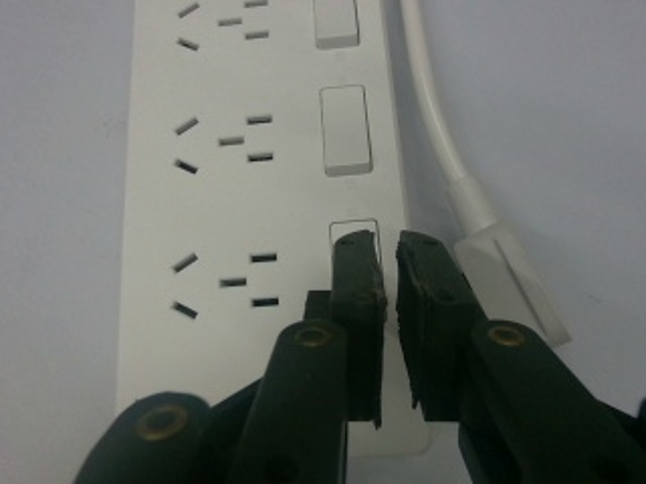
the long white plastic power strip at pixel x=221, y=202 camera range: 13.3 centimetres
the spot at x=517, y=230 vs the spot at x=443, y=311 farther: the spot at x=517, y=230
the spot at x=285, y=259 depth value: 12.6 centimetres
